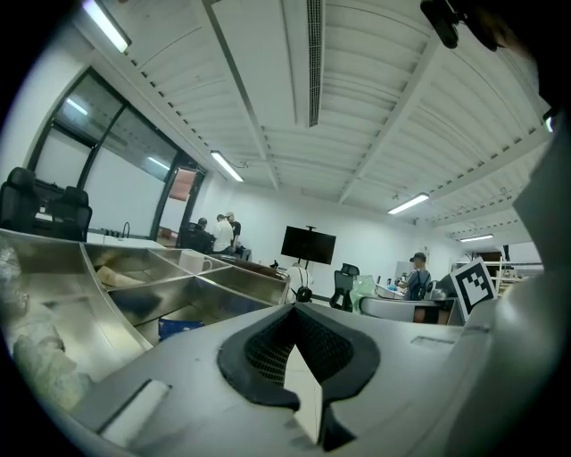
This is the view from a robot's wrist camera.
How far does the camera sit from the point at [358, 166]?
[a] 50 ft
[b] 14 ft
[c] 7 ft
[d] 26 ft
[c] 7 ft
How far does the camera sit from the point at [235, 233]?
[a] 3 ft
[b] 10 ft
[c] 5 ft
[d] 7 ft
[b] 10 ft
How far does the camera sit from the point at [367, 141]?
[a] 5 ft
[b] 8 ft
[a] 5 ft
